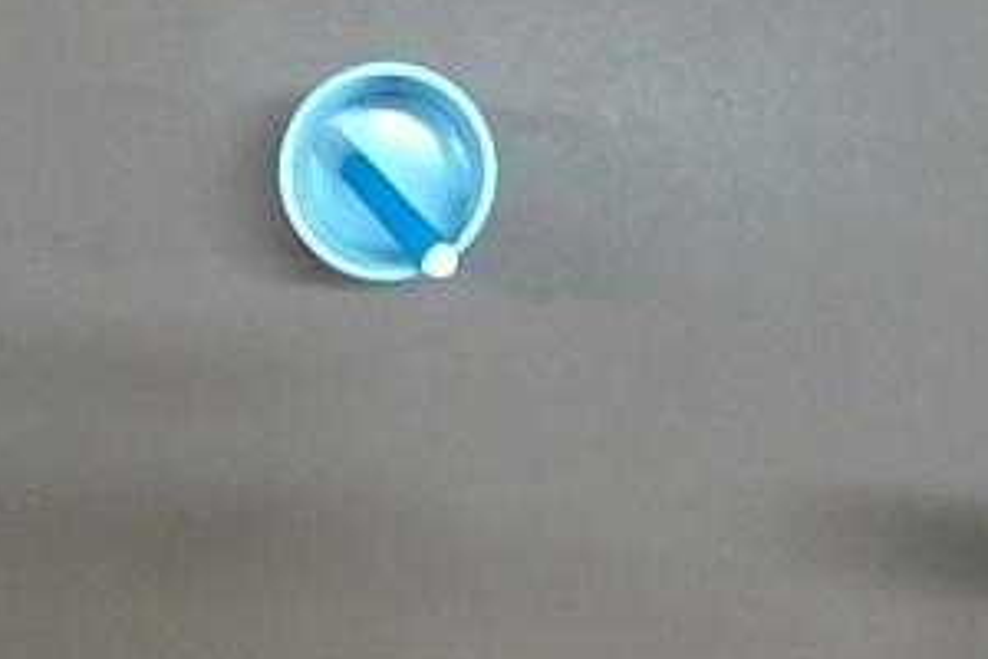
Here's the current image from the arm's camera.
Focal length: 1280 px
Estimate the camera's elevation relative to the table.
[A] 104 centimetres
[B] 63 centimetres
[B] 63 centimetres
